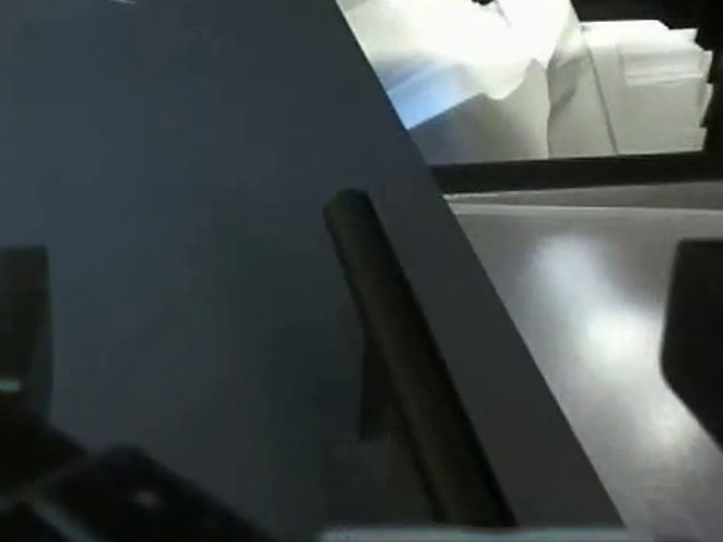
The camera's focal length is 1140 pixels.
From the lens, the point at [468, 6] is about 70 cm away.
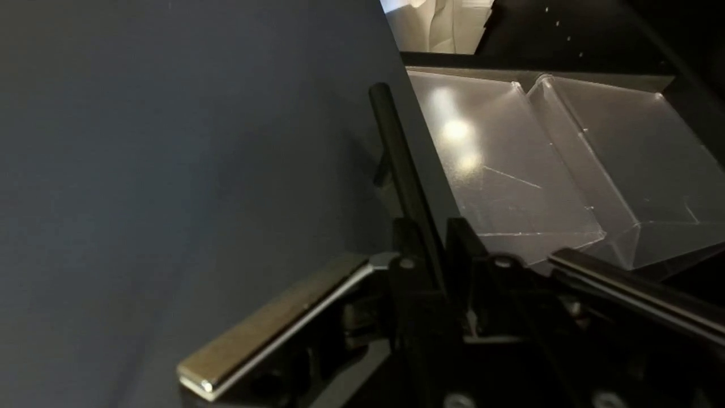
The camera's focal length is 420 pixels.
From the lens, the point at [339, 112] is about 26 cm away.
